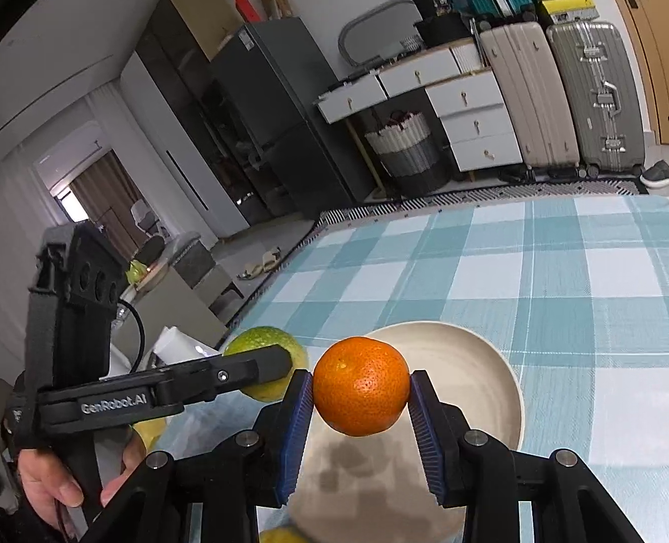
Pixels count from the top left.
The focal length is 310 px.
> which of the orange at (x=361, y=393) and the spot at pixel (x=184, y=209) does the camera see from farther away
The spot at pixel (x=184, y=209), I'd say.
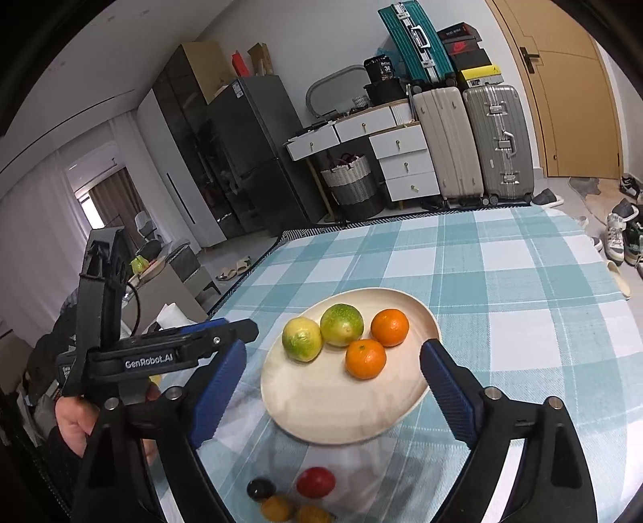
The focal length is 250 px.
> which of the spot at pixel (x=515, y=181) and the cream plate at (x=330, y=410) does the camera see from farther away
The spot at pixel (x=515, y=181), I'd say.
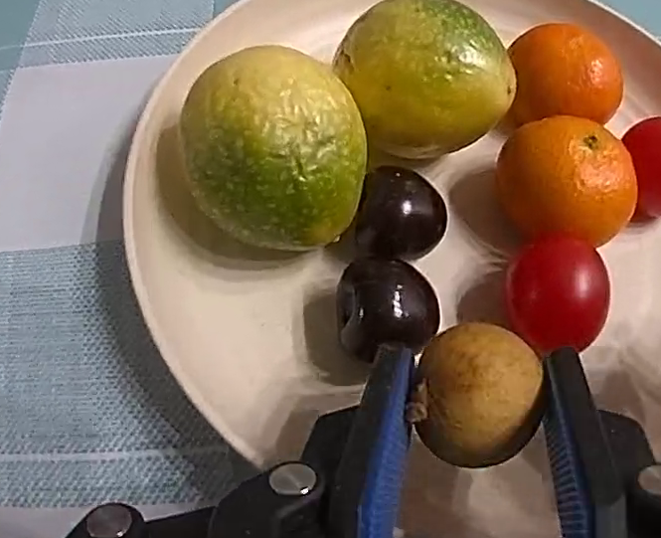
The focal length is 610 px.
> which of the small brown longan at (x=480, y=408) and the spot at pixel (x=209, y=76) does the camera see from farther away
The spot at pixel (x=209, y=76), I'd say.
